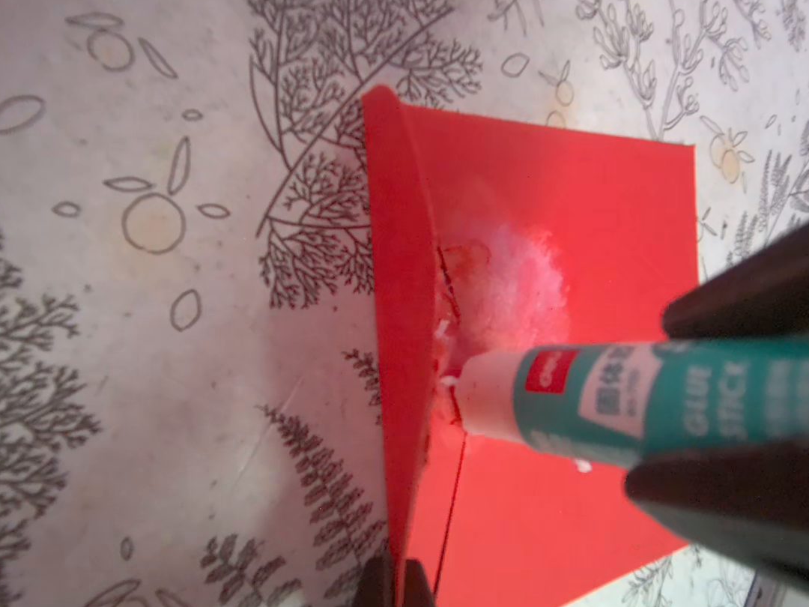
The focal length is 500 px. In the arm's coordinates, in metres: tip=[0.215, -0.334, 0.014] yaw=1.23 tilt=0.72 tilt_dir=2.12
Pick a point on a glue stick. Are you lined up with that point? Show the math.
Glue stick: pixel (616, 403)
Going straight down, the gripper lands at: (397, 567)
Error right in the image ≈ 0.009 m
Error up in the image ≈ 0.035 m
Image right, in the arm's axes = (cos(yaw), sin(yaw)) = (cos(1.23), sin(1.23)) = (0.334, 0.942)
Image up, in the arm's axes = (-sin(yaw), cos(yaw)) = (-0.942, 0.334)
Move = error right × image right + error up × image up = 0.009 × (0.334, 0.942) + 0.035 × (-0.942, 0.334) = (-0.030, 0.020) m
Target = tip + move = (0.215, -0.334) + (-0.030, 0.020) = (0.185, -0.314) m
Length of the move = √((-0.030)² + 0.020²) = 0.036 m
Lined up (within 0.02 m)? 0.036 ≥ 0.02, so no
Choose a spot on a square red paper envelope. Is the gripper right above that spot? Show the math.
Square red paper envelope: pixel (522, 531)
Going straight down, the gripper lands at: (397, 567)
Error right in the image ≈ 0.031 m
Error up in the image ≈ 0.002 m
Image right, in the arm's axes = (cos(yaw), sin(yaw)) = (cos(1.23), sin(1.23)) = (0.334, 0.942)
Image up, in the arm's axes = (-sin(yaw), cos(yaw)) = (-0.942, 0.334)
Move = error right × image right + error up × image up = 0.031 × (0.334, 0.942) + 0.002 × (-0.942, 0.334) = (0.008, 0.030) m
Target = tip + move = (0.215, -0.334) + (0.008, 0.030) = (0.223, -0.304) m
Length of the move = √(0.008² + 0.030²) = 0.031 m
Lined up (within 0.02 m)? 0.031 ≥ 0.02, so no
